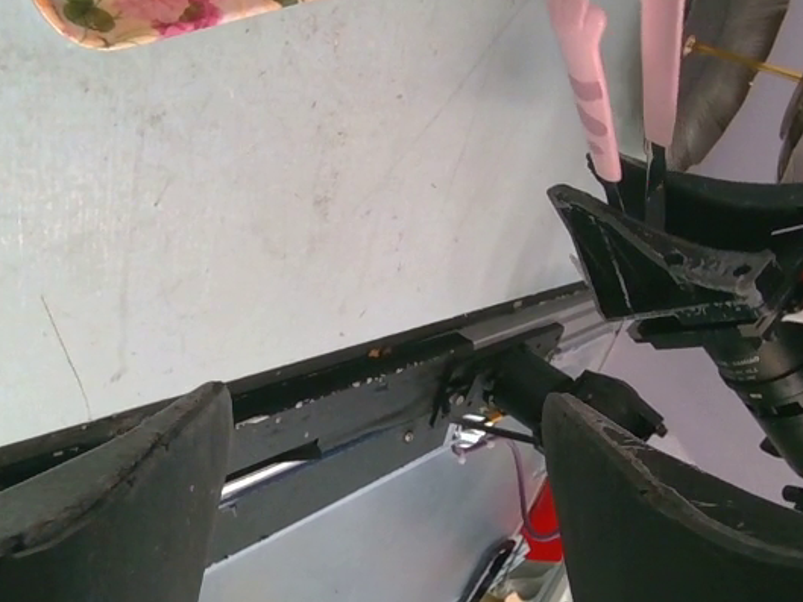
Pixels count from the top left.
The separation between the fingertips and the tray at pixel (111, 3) measures 17.9 cm.
